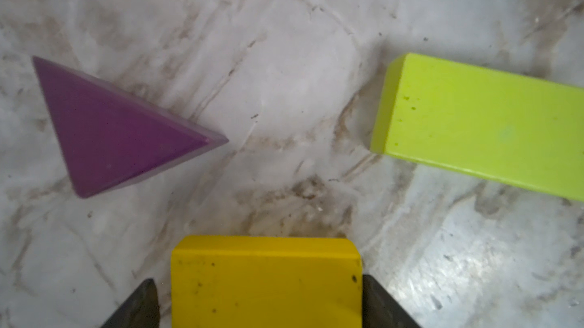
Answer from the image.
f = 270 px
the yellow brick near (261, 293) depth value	8 centimeters.
